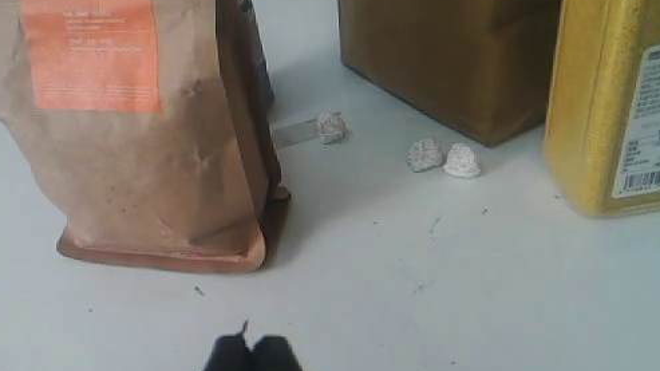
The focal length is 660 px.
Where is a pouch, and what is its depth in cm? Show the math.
Location: (133, 91)
Edge pixels: (2, 121), (251, 55)
Size in the image = sqrt((251 - 2)**2 + (121 - 55)**2) = 258 px
Actual size ~ 11.4 cm
Distance = focal length * actual size / size in the image = 660 * 11.4 / 258 = 29.2 cm
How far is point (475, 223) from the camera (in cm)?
32.4
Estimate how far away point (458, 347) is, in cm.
27.2
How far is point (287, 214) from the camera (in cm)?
35.6
